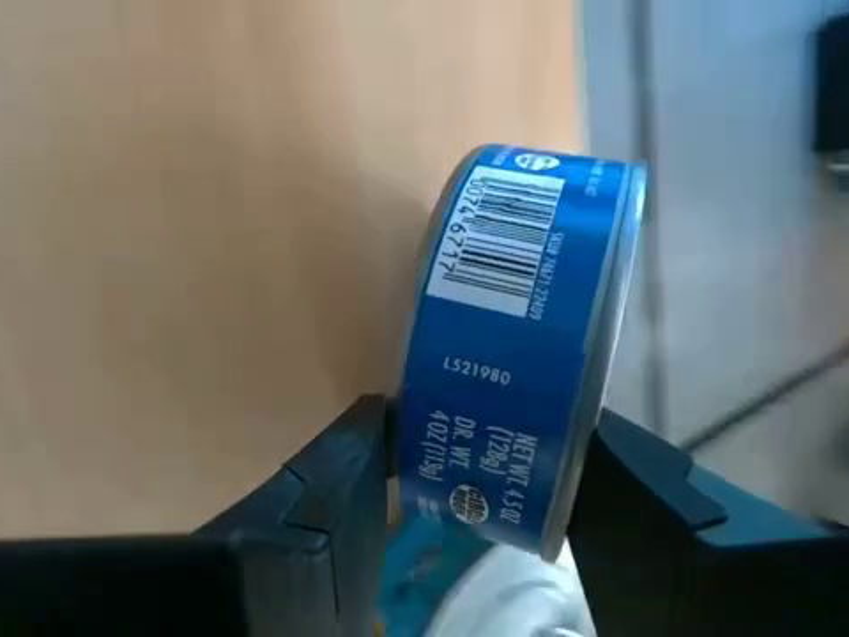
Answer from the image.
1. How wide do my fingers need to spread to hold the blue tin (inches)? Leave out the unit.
1
